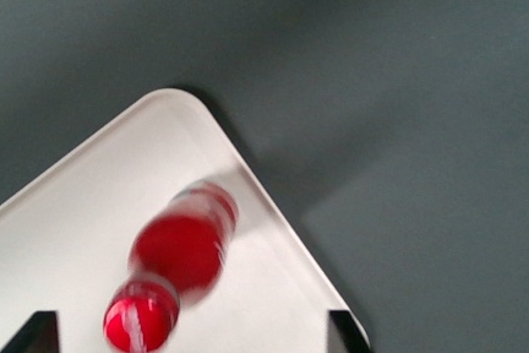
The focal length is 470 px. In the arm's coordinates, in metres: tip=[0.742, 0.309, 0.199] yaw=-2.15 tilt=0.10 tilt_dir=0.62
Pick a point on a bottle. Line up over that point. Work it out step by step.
Bottle: at (176, 259)
Going straight down, the gripper lands at: (219, 236)
Gap right in the image ≈ -0.018 m
Gap up in the image ≈ -0.002 m
Image right, in the arm's axes = (cos(yaw), sin(yaw)) = (cos(-2.15), sin(-2.15)) = (-0.547, -0.837)
Image up, in the arm's axes = (-sin(yaw), cos(yaw)) = (0.837, -0.547)
Move = gap right × image right + gap up × image up = -0.018 × (-0.547, -0.837) + (-0.002) × (0.837, -0.547) = (0.008, 0.016) m
New position = tip + move = (0.742, 0.309) + (0.008, 0.016) = (0.750, 0.325) m
Length of the move = √(0.008² + 0.016²) = 0.018 m
Lined up before the move (within 0.02 m)? 0.018 < 0.02, so yes
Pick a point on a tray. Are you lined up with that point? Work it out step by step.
Tray: at (5, 293)
Going straight down, the gripper lands at: (219, 236)
Gap right in the image ≈ -0.186 m
Gap up in the image ≈ -0.072 m
Image right, in the arm's axes = (cos(yaw), sin(yaw)) = (cos(-2.15), sin(-2.15)) = (-0.547, -0.837)
Image up, in the arm's axes = (-sin(yaw), cos(yaw)) = (0.837, -0.547)
Move = gap right × image right + gap up × image up = -0.186 × (-0.547, -0.837) + (-0.072) × (0.837, -0.547) = (0.041, 0.195) m
New position = tip + move = (0.742, 0.309) + (0.041, 0.195) = (0.783, 0.504) m
Length of the move = √(0.041² + 0.195²) = 0.199 m
Lined up (within 0.02 m)? 0.199 ≥ 0.02, so no
